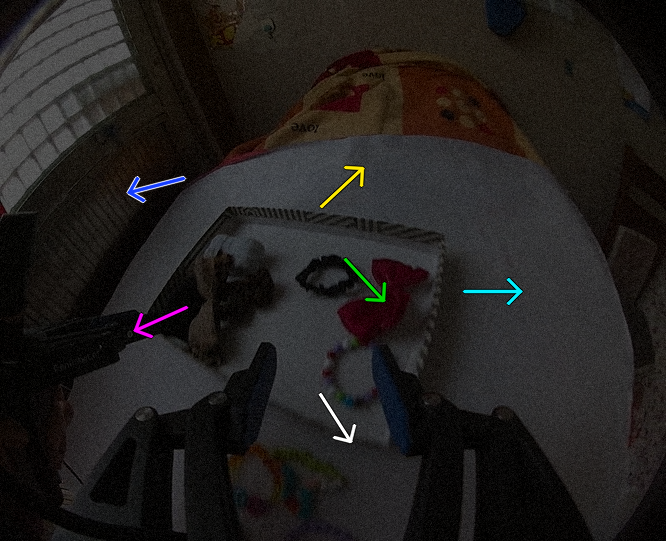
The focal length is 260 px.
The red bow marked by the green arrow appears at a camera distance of 0.24 metres.
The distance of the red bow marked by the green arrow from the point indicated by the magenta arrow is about 0.22 metres.
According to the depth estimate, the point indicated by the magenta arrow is 0.15 metres from the camera.
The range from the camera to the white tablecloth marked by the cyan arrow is 0.23 metres.
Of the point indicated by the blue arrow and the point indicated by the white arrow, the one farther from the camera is the point indicated by the blue arrow.
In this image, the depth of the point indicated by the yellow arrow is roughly 0.35 metres.
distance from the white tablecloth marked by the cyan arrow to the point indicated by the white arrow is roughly 0.25 metres
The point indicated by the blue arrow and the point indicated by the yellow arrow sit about 0.56 metres from each other.
